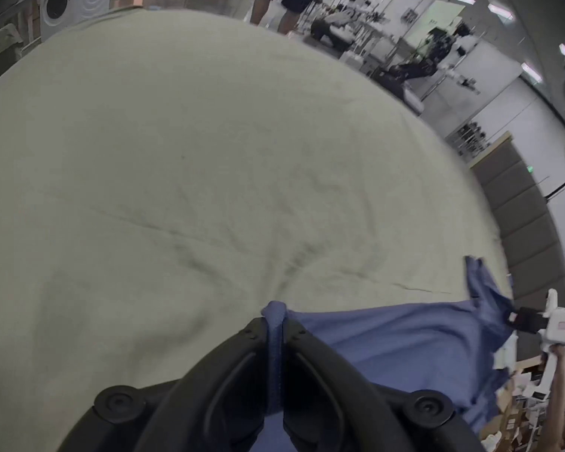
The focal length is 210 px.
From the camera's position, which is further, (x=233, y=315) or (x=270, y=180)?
(x=270, y=180)

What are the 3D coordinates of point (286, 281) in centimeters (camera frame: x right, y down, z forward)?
(0.4, 4.6, 17.1)

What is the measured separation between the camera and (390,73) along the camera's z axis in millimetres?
1793

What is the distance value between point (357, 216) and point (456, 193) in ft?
1.795

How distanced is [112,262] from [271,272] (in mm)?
124

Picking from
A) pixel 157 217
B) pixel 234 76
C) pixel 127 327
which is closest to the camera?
pixel 127 327

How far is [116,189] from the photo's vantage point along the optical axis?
139 mm

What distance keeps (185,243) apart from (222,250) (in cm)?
2.9

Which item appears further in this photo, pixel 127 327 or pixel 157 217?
pixel 157 217

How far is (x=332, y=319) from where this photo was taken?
0.534 feet

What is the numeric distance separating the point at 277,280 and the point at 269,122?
19.7 centimetres

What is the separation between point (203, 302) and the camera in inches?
5.34

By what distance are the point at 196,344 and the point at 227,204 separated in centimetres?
11.4

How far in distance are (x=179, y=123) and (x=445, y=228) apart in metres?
0.501

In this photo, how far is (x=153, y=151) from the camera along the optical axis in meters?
0.168

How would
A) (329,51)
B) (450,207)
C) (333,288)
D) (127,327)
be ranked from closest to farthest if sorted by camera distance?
(127,327), (333,288), (450,207), (329,51)

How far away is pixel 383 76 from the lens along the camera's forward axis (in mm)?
1787

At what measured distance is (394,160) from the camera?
1.222 ft

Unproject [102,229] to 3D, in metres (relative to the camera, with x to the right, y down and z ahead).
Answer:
(-0.135, 0.002, 0.122)

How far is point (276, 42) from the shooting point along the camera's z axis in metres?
0.454

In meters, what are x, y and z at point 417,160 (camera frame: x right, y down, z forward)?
(0.340, -0.164, 0.449)

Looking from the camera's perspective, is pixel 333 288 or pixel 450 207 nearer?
pixel 333 288

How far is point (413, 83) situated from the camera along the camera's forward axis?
2.664 metres
